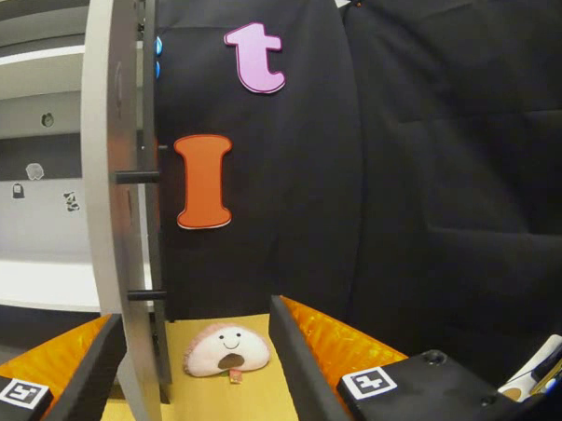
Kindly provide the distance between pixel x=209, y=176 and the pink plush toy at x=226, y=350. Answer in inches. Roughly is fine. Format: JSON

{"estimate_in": 20}

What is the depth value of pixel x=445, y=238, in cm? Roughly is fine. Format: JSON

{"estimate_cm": 77}

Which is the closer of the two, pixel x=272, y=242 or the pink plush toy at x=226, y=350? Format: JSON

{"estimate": "pink plush toy at x=226, y=350"}

